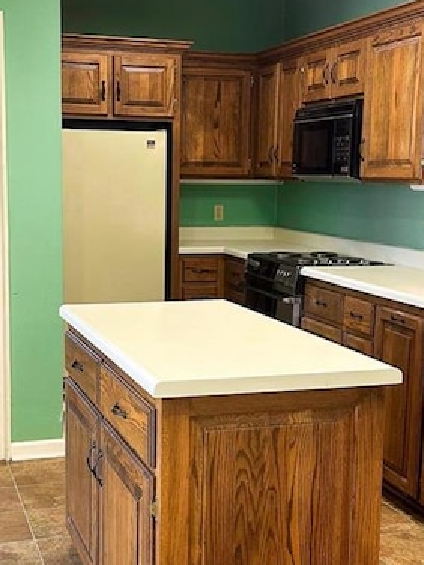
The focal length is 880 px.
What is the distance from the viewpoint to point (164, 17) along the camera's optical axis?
596 cm

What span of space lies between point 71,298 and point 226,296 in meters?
1.16

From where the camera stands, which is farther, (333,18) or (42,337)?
(333,18)

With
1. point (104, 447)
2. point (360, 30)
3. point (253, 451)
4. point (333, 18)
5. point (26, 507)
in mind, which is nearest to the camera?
point (253, 451)

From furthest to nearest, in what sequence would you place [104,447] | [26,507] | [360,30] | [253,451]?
[360,30] > [26,507] > [104,447] > [253,451]

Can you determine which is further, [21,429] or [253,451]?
[21,429]

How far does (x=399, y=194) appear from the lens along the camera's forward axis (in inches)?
190

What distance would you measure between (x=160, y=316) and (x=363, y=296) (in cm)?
139

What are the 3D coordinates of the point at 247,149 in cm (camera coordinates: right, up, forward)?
(23, 88, 591)

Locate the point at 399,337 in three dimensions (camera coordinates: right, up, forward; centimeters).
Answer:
(77, -23, 369)

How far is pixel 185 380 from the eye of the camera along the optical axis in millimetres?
2004

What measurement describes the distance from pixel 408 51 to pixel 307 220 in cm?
194

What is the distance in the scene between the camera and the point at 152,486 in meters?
2.09

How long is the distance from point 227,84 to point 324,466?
4.06 m

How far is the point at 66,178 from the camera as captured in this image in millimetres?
4878

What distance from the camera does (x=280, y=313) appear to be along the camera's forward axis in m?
4.78

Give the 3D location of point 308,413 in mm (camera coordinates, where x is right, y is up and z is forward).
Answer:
(236, -321, 2158)

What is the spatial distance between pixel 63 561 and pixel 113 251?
218cm

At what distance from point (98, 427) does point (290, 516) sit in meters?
0.69

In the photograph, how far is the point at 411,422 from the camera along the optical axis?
3.63 meters

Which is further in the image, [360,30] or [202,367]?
[360,30]

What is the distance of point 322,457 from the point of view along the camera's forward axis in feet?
7.16

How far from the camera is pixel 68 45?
194 inches
